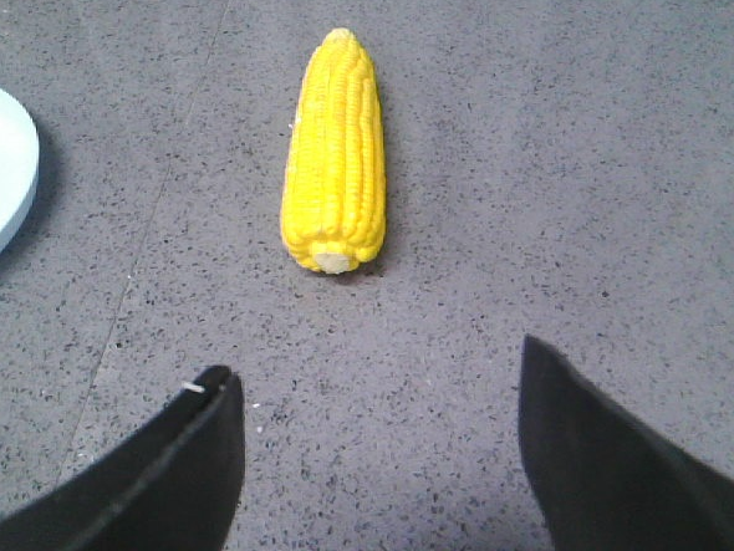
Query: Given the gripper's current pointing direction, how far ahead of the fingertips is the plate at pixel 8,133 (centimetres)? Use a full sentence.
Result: For the fingertips to be even with the plate at pixel 8,133, the arm must advance 24.6 centimetres.
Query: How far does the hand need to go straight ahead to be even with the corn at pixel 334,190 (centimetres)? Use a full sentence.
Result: The approach depth from the fingertips to the corn at pixel 334,190 is about 17.6 centimetres.
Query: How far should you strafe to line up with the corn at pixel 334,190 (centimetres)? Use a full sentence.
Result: Lining my fingers up with the corn at pixel 334,190 takes a sideways move of 2.2 centimetres left.
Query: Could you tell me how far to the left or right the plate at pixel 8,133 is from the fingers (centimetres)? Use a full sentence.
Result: The left-right offset of the plate at pixel 8,133 with respect to the end effector is 21.0 centimetres left.
